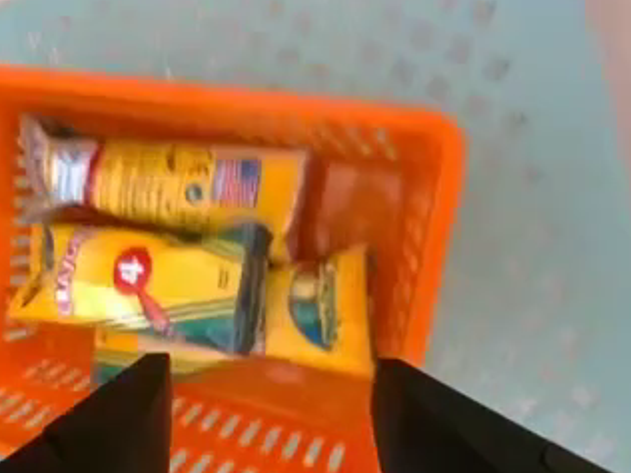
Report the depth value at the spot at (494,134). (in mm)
Maybe 236 millimeters.
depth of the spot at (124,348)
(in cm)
About 19.7 centimeters.
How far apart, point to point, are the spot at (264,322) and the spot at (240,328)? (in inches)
Around 0.5 inches.
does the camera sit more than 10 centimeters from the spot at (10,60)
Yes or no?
yes
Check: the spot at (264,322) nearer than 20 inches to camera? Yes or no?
yes
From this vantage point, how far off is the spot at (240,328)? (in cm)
17.6 centimeters from the camera.
